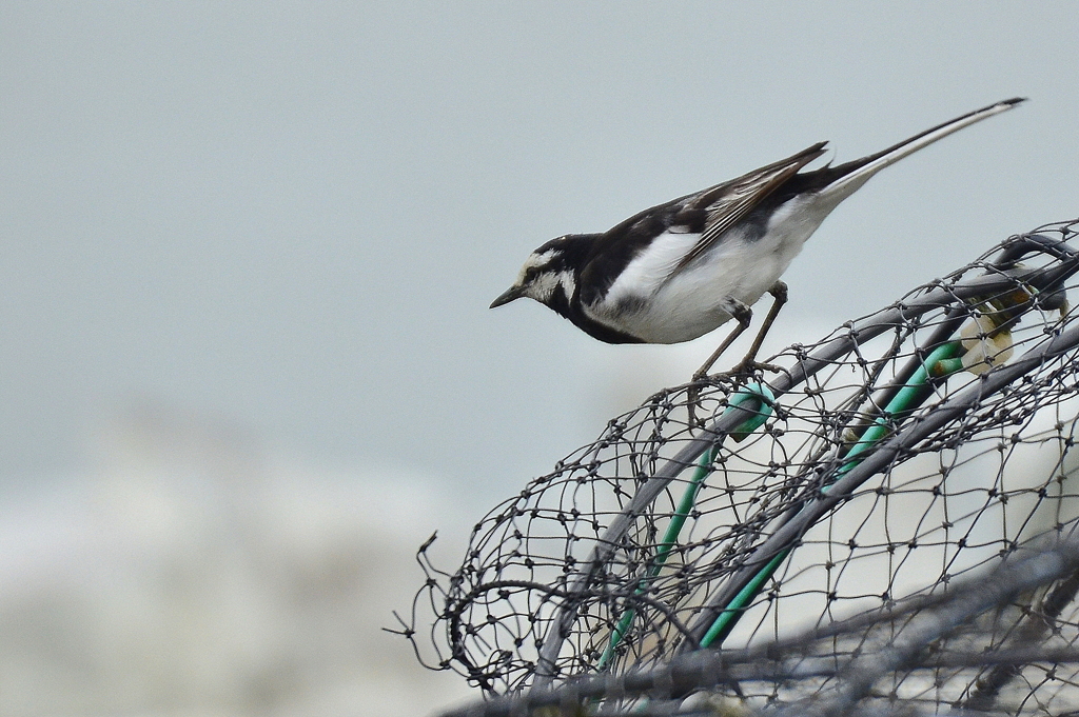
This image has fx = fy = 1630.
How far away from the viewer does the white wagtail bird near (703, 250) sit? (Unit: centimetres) About 51.0 cm.
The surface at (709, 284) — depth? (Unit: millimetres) Maybe 509 mm.
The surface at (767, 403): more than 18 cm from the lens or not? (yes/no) Yes
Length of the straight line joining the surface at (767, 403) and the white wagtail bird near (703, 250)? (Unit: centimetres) It's about 9.7 cm.
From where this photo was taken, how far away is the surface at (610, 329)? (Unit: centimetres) 53.0 cm.
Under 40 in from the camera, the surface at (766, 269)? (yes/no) Yes
